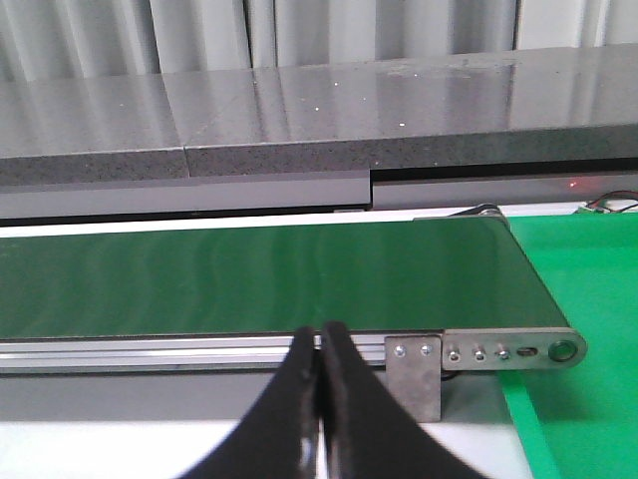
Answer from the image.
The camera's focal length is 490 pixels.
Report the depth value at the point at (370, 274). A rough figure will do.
355 millimeters

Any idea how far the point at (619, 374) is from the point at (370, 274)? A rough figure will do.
183 millimeters

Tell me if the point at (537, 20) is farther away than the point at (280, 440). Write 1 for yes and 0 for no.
1

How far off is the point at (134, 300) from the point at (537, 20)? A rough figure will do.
1097 millimeters

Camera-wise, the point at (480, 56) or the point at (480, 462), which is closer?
the point at (480, 462)

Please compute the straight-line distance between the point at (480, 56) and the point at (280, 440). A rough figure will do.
1132 millimeters

